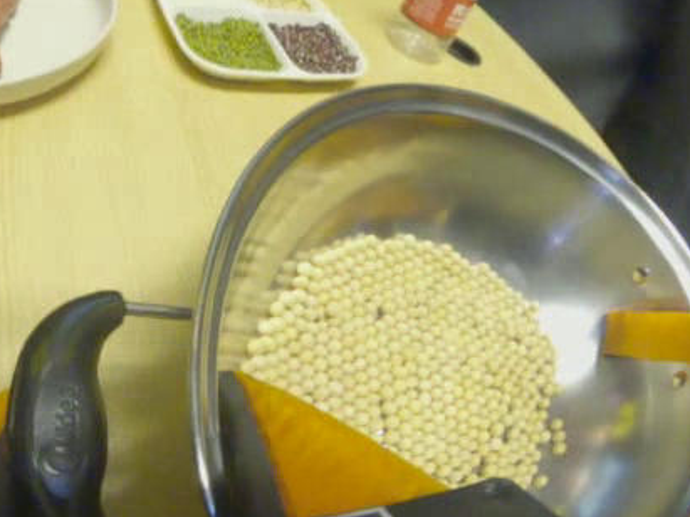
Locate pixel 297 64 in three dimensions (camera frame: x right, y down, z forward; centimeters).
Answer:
(-2.9, -16.3, 38.1)

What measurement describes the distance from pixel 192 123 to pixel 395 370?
212mm

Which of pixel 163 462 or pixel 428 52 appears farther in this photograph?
pixel 428 52

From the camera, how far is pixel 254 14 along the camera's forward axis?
394 millimetres

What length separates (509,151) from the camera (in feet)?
0.847

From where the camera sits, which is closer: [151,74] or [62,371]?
[62,371]

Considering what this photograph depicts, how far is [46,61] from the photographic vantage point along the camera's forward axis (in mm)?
280

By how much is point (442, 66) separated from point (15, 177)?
423 mm

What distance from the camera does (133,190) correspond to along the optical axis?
0.271 m

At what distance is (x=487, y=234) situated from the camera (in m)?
0.280

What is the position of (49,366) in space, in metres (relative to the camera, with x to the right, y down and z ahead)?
(-0.061, 0.030, 0.103)

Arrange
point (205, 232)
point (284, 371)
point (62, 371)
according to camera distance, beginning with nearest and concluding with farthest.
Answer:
point (62, 371)
point (284, 371)
point (205, 232)

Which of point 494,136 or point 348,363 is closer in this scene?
point 348,363

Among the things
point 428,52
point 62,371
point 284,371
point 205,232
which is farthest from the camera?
point 428,52

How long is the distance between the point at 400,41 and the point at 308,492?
1.587 ft

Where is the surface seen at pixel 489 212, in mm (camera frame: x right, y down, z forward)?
(77, -23, 275)

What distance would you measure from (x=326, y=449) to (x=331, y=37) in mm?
399

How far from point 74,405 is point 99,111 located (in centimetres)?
25.2

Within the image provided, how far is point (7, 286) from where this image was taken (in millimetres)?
210

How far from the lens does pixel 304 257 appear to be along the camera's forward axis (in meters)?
0.225

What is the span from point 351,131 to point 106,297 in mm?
123

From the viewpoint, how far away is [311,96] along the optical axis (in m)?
0.386

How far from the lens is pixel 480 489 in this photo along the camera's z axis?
92 mm
